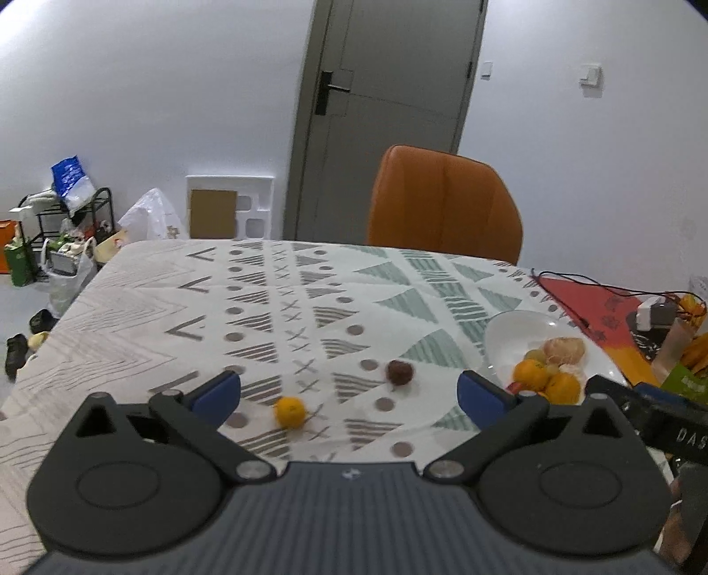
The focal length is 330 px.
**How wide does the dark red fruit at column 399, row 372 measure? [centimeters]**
around 2.6 centimeters

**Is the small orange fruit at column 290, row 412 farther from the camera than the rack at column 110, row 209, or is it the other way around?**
the rack

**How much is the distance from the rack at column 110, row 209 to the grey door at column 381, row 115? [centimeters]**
around 153.8 centimeters

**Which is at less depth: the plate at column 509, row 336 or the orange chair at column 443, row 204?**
the plate

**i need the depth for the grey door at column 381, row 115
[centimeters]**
around 149.8 centimeters

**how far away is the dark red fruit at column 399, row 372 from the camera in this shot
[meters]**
around 0.291 meters

